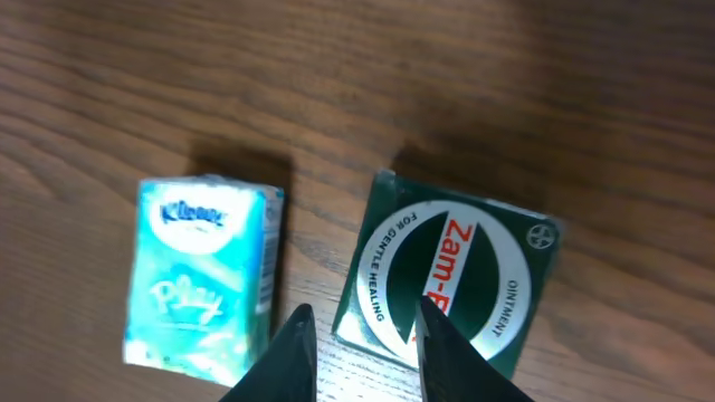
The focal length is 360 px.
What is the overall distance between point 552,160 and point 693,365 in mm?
86

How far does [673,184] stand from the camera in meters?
0.129

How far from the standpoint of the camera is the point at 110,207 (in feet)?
0.590

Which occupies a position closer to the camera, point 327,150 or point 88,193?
point 327,150

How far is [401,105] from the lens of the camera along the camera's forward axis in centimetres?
15.0

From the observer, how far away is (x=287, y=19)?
0.530 ft

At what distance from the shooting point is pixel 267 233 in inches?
5.58

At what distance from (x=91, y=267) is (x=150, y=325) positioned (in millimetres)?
73

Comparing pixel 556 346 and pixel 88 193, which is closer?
pixel 556 346

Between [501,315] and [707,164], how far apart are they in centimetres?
9.2

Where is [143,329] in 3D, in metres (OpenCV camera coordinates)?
(-0.080, 0.050, 0.137)

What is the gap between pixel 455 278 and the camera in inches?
4.72

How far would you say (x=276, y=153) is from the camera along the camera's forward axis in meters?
0.161

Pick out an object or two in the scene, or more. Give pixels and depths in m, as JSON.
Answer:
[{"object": "tissue pack", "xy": [201, 274], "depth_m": 0.135}, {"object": "ointment box", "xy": [480, 257], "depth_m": 0.119}]

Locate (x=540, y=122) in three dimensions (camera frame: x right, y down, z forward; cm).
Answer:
(7.1, -3.0, 13.8)

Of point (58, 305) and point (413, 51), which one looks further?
point (58, 305)

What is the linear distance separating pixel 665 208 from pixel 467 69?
0.288 feet

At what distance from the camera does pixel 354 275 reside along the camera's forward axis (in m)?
0.127
